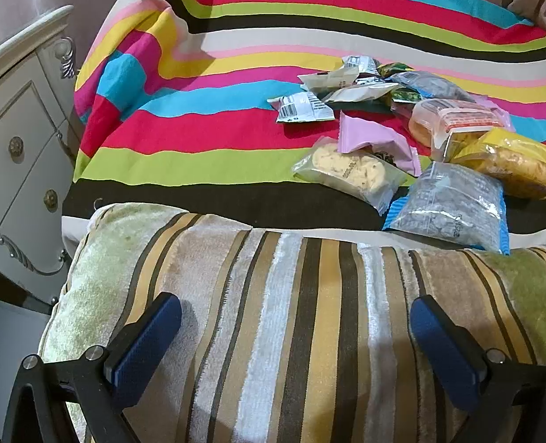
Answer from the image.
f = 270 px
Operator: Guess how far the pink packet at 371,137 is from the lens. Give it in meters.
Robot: I'd estimate 0.202 m.
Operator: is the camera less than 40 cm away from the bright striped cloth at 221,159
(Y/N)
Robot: Y
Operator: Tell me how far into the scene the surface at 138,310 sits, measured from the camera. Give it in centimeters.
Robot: Around 10.7 cm.
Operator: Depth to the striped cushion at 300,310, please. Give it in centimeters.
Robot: I'd estimate 10.7 cm.
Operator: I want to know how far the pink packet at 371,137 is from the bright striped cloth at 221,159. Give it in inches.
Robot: It's about 5.0 in.
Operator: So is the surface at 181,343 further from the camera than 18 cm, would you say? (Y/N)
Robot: N
